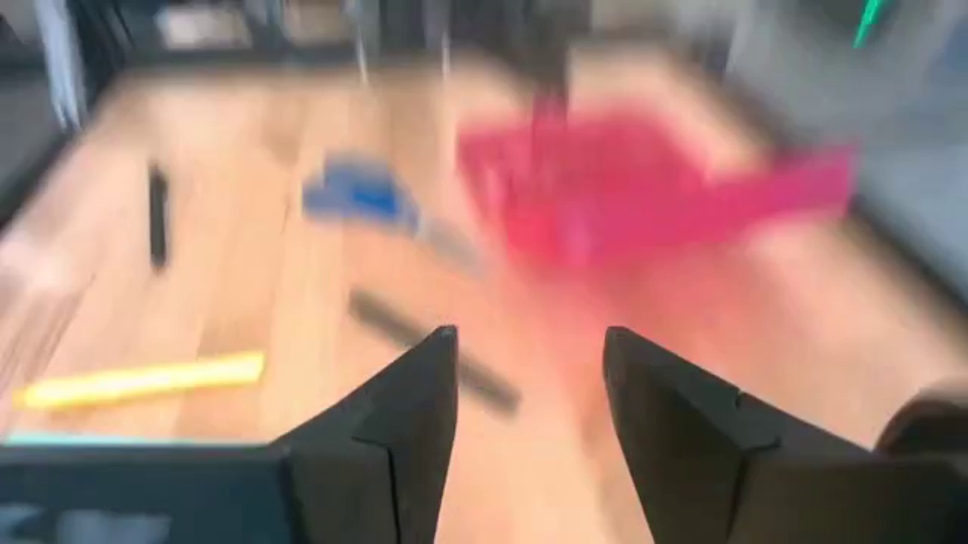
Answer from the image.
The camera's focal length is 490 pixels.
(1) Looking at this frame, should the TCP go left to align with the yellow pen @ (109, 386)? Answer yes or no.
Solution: Yes.
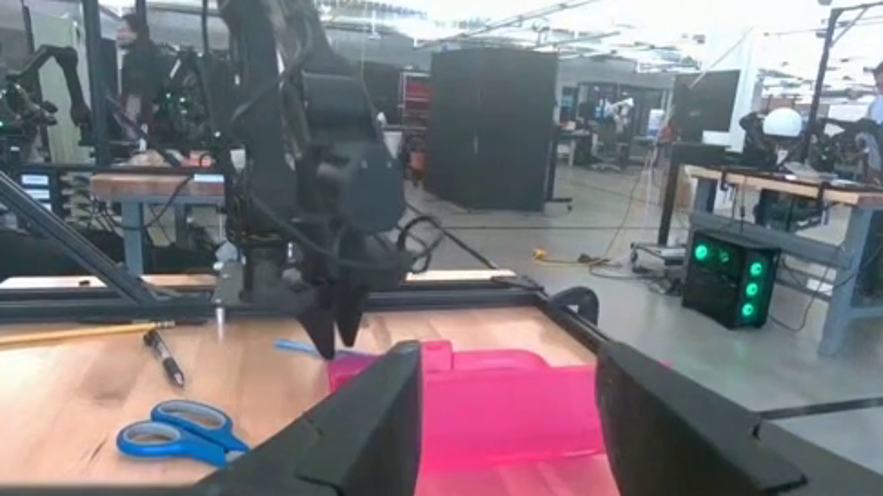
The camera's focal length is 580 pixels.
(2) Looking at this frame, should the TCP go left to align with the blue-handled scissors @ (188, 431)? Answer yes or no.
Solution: Yes.
